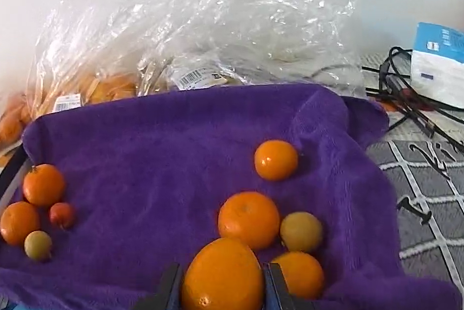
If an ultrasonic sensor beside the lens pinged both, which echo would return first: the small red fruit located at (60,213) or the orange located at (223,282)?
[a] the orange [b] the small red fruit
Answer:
[a]
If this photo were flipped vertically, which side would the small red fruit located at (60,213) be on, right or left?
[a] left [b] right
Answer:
[a]
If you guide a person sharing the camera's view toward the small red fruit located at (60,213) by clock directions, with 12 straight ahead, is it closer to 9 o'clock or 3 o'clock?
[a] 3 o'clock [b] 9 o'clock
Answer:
[b]
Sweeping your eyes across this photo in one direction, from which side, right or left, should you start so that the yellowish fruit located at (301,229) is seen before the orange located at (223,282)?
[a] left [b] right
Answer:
[b]
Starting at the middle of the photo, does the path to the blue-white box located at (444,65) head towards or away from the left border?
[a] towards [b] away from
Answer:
[b]
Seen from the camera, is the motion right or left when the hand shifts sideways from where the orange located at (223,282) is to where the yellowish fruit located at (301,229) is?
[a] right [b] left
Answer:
[a]
